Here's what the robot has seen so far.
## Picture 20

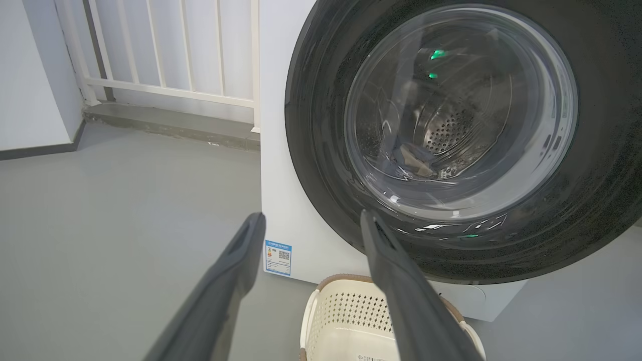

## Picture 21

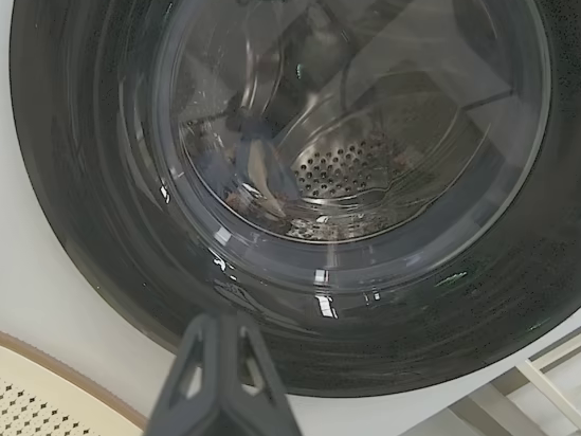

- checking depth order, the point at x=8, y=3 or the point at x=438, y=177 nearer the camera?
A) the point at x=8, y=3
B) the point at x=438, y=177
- A)
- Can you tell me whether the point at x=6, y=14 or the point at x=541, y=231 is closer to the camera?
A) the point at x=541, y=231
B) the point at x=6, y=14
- B)
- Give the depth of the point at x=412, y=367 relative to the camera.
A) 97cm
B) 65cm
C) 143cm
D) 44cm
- D)
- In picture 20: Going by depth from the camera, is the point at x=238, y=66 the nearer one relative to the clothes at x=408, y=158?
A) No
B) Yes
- A)
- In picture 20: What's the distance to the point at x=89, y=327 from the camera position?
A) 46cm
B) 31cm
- A)
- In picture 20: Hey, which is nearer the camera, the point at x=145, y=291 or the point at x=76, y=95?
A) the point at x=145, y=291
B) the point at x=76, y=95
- A)
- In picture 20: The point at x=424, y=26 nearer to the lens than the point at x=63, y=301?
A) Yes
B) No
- A)
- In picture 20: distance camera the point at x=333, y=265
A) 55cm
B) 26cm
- A)
